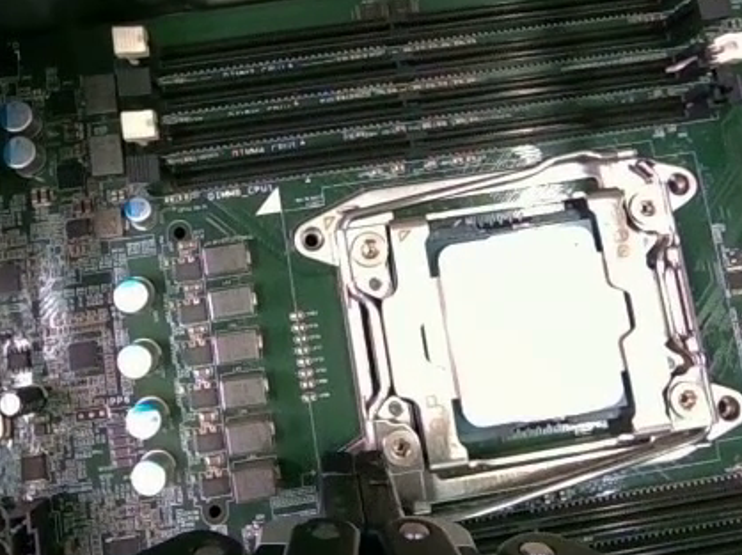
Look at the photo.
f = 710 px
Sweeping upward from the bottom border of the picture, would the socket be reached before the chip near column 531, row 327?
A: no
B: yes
A: no
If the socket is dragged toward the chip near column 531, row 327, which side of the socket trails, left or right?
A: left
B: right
A: left
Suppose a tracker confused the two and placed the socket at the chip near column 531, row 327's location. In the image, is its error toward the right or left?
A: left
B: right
B: right
